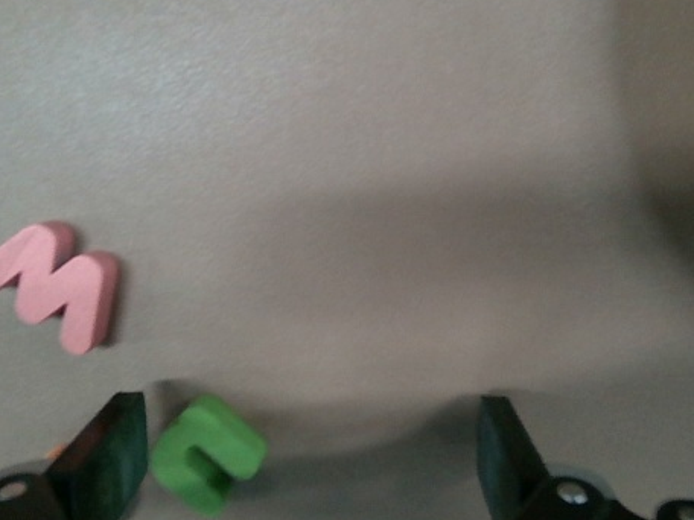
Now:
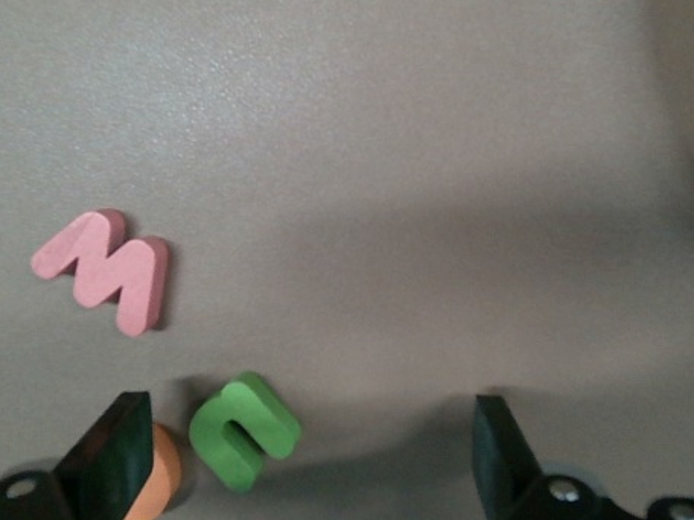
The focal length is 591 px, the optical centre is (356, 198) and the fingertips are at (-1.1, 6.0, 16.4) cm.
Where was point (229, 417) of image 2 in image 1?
[190, 443]
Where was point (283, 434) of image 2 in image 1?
[248, 454]
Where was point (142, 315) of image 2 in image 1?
[87, 333]
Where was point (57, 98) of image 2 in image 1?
[2, 102]
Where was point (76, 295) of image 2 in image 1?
[18, 311]
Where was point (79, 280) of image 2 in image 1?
[22, 296]
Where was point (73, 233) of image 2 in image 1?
[16, 246]
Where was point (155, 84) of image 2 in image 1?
[107, 93]
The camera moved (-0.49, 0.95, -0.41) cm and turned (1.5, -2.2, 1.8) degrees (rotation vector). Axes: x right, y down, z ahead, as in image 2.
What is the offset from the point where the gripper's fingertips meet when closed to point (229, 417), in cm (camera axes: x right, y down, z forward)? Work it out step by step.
Same point in image 1: (190, 443)
Lens distortion: small
Without the rotation = (190, 443) rotated by (-1.5, 2.2, -1.8) degrees = (220, 464)
Parallax in y = 464 - 417 = 47 px
Pixels from centre = 464 - 198 = 266 px
Depth = (focal length * move down - pixels from centre * move ahead) / parallax = (591 * 0.95 - 266 * (-0.41)) / 47 = (561.45 - (-109.06)) / 47 = 670.51 / 47 = 14.3 cm
Right of the camera = (x - centre x) * depth / focal length = (229 - 356) * 14.3 / 591 = -3.1 cm
Down from the camera = (y - centre y) * depth / focal length = (417 - 198) * 14.3 / 591 = 5.3 cm
Offset = (right, down, depth) - fingertips = (-3.1, 5.3, 14.3) - (-1.1, 6.0, 16.4) = (-2.0, -0.7, -2.1) cm
Would the fingertips close on that exact spot? maybe
